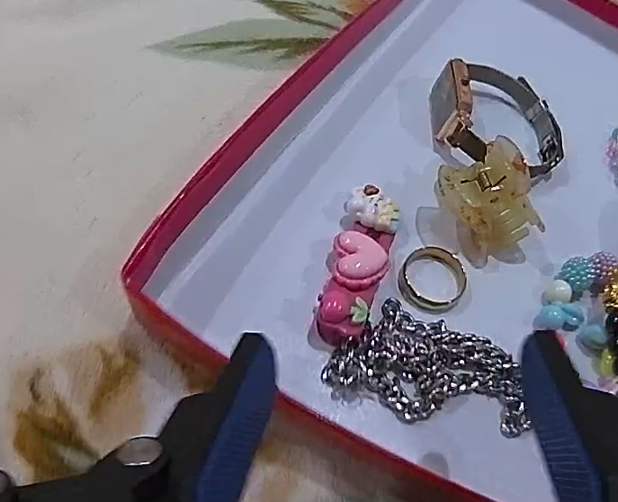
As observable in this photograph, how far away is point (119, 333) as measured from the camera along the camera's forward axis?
0.171 metres

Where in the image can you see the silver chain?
(434, 379)

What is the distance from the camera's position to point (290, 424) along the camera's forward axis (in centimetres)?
16.2

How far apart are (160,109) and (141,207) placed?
49 mm

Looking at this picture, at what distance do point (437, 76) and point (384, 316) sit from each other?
0.129m

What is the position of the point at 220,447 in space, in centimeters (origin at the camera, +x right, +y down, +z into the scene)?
(-1.6, 3.3, 9.0)

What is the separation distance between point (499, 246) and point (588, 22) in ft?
0.607

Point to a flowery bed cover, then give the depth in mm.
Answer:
(75, 82), 236 mm

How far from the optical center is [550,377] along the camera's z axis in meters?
0.095

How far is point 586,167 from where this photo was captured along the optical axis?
23.0 cm

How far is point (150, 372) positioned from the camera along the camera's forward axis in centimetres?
16.7

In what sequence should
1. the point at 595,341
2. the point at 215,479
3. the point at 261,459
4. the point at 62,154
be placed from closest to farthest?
1. the point at 215,479
2. the point at 261,459
3. the point at 595,341
4. the point at 62,154

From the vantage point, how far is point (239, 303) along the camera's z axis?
6.96 inches

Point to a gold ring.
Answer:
[432, 280]

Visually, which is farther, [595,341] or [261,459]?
[595,341]

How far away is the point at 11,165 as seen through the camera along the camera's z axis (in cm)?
21.3

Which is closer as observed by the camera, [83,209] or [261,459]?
[261,459]

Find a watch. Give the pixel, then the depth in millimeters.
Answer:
(493, 118), 238 millimeters

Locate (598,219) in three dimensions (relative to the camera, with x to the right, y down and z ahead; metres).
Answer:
(0.123, -0.012, 0.215)

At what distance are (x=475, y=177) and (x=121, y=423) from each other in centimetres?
14.4

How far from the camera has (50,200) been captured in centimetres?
20.3

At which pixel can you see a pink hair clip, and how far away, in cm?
[353,280], 17.3 cm
